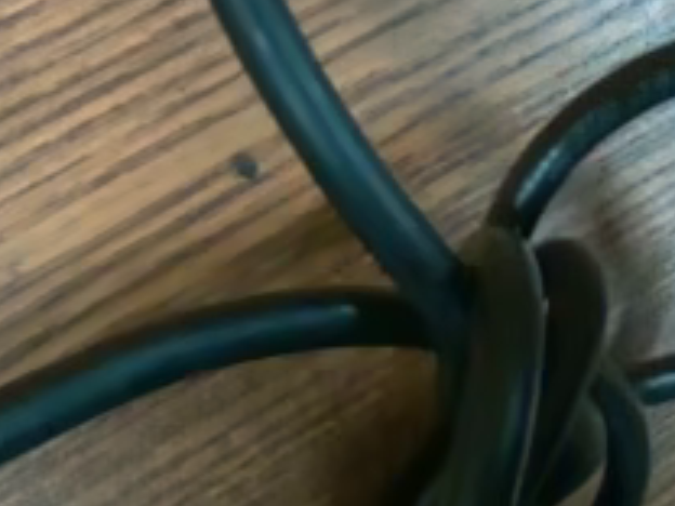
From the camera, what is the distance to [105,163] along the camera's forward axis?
0.12m

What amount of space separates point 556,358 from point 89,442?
0.05 m

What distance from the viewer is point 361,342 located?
12.2 centimetres

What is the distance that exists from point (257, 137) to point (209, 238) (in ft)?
0.04

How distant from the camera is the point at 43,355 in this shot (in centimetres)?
11.9

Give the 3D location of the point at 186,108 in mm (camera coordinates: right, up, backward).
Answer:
(-17, 16, -121)

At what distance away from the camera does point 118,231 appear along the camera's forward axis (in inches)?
4.73

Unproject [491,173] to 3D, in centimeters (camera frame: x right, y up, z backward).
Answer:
(1.9, 1.0, -13.3)

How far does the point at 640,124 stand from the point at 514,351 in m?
0.06

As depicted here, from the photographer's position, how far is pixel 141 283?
12.1cm

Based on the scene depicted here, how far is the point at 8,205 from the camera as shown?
11.6cm

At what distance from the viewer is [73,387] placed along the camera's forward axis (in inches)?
4.51

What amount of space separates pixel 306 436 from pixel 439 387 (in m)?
0.02

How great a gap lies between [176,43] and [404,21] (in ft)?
0.09

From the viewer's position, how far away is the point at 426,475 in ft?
0.41

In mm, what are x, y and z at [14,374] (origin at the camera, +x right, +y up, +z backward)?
(-36, -14, -118)

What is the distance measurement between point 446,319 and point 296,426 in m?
0.03

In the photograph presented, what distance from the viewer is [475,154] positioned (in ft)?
0.43
